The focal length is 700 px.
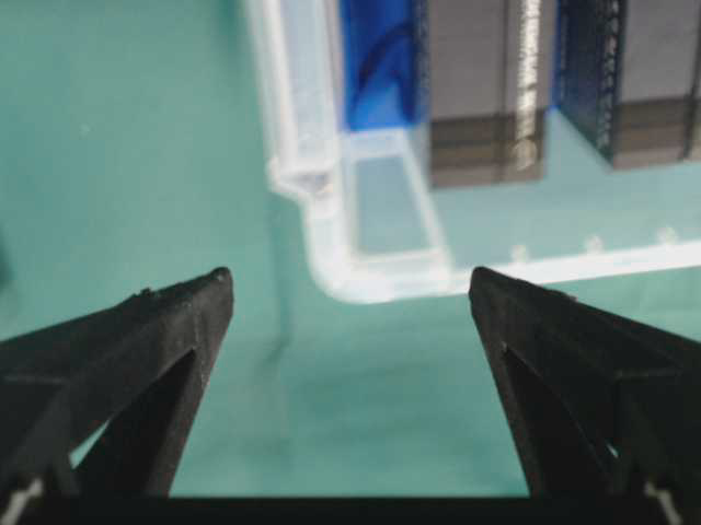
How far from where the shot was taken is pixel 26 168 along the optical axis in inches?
16.44

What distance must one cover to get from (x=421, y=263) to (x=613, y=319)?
0.166 m

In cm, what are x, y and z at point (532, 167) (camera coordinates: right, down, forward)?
(8.5, -3.9, 30.7)

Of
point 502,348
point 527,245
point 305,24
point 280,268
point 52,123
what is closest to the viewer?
point 502,348

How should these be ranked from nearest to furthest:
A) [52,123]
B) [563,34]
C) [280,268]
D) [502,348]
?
[502,348] → [563,34] → [52,123] → [280,268]

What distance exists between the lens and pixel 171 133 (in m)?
0.410

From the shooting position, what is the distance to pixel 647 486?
0.284 ft

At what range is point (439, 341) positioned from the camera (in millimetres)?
498

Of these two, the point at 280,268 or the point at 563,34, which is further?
the point at 280,268

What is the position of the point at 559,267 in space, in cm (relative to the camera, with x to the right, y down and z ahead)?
(8.8, 0.4, 27.9)

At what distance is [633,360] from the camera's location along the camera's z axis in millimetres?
100

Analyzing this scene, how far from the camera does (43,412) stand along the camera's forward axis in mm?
90

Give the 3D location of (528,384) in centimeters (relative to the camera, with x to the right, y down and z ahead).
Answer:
(3.7, 2.5, 13.7)

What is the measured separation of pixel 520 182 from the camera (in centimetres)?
31.0

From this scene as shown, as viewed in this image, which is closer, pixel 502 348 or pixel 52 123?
pixel 502 348

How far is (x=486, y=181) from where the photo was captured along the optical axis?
0.309m

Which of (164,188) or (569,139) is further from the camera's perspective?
(164,188)

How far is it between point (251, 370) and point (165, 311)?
1.246 ft

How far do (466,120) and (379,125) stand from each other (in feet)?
0.296

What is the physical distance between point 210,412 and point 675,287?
0.346 metres

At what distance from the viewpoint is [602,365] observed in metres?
0.098

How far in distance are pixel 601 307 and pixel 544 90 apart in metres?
0.249

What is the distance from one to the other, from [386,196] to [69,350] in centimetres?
23.9
